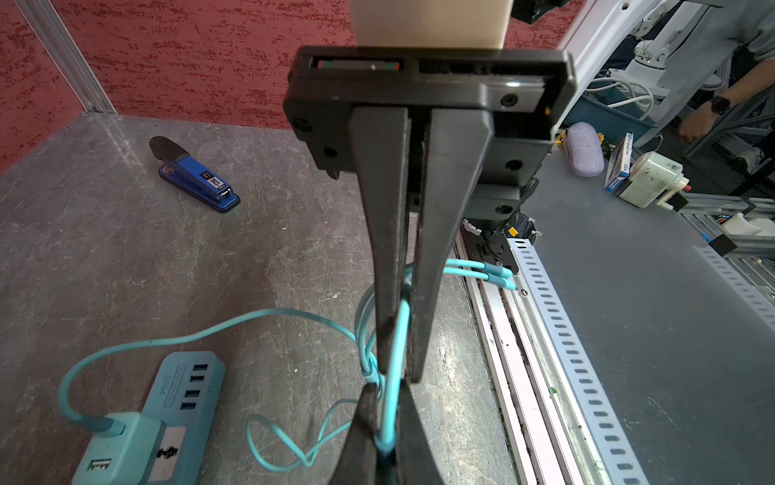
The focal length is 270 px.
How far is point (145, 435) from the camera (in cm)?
20.7
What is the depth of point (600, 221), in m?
0.530
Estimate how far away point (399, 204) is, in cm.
8.9
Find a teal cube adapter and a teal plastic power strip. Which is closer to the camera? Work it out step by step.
Teal cube adapter: at (117, 457), depth ≈ 18.6 cm
Teal plastic power strip: at (181, 401), depth ≈ 24.7 cm
Comparison: 18.6 < 24.7
Closer: teal cube adapter
